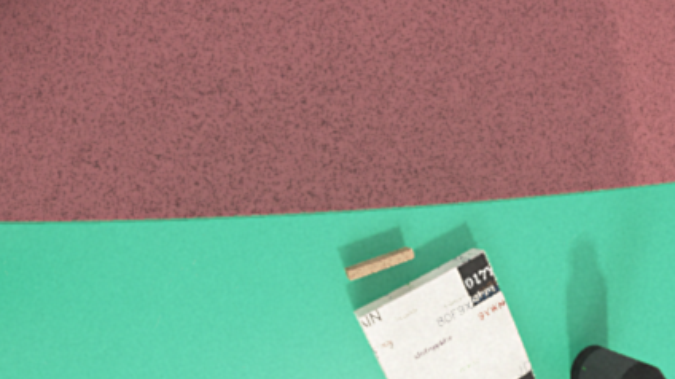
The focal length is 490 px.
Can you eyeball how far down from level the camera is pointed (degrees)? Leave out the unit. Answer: 82
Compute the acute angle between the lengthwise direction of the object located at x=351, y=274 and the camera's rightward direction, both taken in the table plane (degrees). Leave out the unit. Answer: 18
